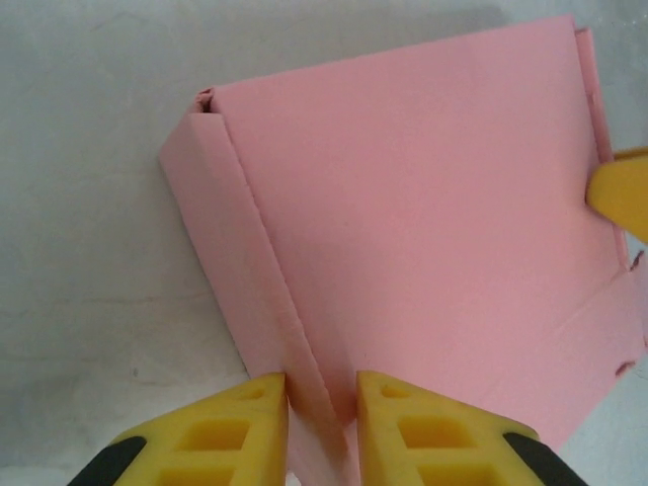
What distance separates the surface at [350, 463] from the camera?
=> 0.09 metres
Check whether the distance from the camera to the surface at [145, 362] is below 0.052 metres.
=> no
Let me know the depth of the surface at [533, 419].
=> 0.13 metres
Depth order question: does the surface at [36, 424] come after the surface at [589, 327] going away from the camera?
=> no
